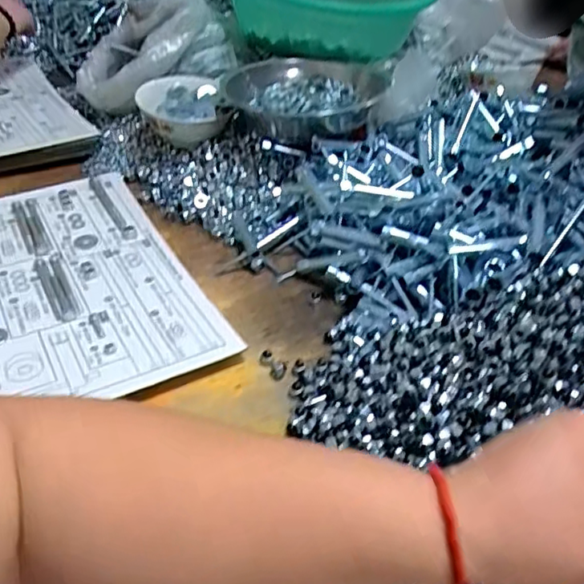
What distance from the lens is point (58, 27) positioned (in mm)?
1184

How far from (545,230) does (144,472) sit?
1.489 ft

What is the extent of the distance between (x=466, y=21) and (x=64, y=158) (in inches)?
29.23

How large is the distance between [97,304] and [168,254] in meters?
0.116

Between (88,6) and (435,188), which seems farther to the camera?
(88,6)

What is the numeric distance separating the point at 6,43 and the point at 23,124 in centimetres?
26.5

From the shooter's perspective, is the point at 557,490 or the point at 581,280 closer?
the point at 557,490

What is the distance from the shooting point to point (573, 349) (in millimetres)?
450

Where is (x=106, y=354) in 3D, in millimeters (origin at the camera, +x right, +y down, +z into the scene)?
(-174, 58, 556)

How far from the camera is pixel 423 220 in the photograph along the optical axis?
605mm

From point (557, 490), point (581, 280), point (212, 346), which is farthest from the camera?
point (212, 346)

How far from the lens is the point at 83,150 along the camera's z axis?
2.781 feet

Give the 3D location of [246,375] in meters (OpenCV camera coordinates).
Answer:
(-0.042, 0.078, 0.555)

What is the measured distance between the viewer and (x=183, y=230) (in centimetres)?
73.4

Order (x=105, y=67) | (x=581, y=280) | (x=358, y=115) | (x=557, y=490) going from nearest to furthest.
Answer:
(x=557, y=490) < (x=581, y=280) < (x=358, y=115) < (x=105, y=67)

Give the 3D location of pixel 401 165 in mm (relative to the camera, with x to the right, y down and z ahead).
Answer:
(129, -149, 701)

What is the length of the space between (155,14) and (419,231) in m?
0.632

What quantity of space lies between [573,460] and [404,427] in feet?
0.655

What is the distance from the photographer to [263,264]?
0.675 meters

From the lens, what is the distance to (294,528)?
0.876ft

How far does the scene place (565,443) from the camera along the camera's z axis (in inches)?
10.49

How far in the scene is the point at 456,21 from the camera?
1.062 metres

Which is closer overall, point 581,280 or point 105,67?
point 581,280
